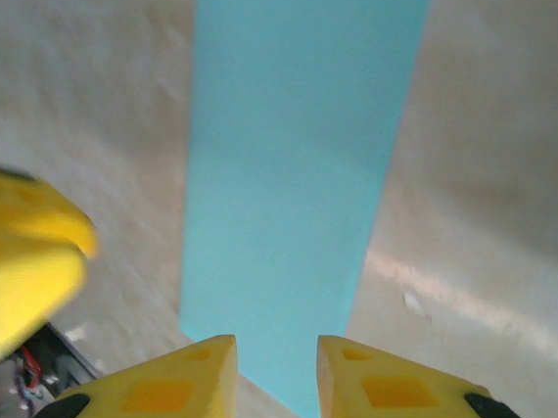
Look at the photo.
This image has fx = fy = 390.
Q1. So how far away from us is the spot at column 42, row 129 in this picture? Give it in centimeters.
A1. Approximately 27.7 centimeters

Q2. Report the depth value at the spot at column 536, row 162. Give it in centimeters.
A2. Approximately 10.7 centimeters

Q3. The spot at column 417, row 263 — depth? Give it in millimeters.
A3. Approximately 134 millimeters

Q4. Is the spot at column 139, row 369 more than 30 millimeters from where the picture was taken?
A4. Yep

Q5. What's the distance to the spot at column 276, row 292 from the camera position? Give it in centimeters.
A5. Approximately 17.7 centimeters

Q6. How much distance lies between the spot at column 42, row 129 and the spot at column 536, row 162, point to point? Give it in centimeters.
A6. Approximately 30.1 centimeters

